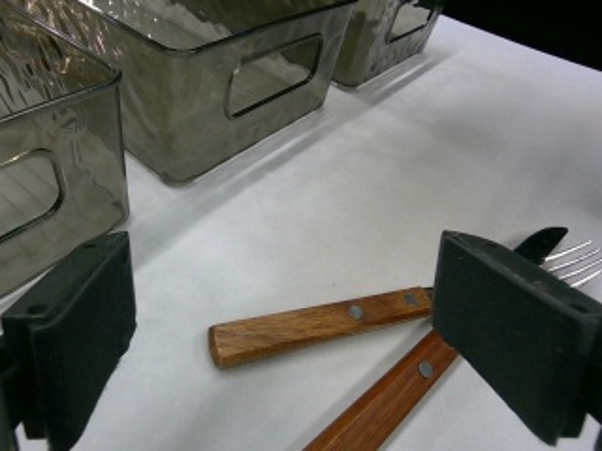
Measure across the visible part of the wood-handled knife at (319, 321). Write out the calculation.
Physical size ~ 1.4 cm
Edge pixels: (316, 307), (325, 341)
Apparent size = sqrt((325 - 316)**2 + (341 - 307)**2) = 35 px
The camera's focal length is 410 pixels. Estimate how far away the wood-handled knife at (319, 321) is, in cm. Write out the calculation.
Distance from the camera = focal length * physical size / apparent size = 410 * 1.4 / 35 = 16.4 cm
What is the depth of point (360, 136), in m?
0.29
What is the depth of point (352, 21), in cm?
29.7
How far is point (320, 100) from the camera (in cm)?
29.8
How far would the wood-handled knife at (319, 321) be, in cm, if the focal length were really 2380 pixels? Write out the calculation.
Distance from the camera = focal length * physical size / apparent size = 2380 * 1.4 / 35 = 95.2 cm
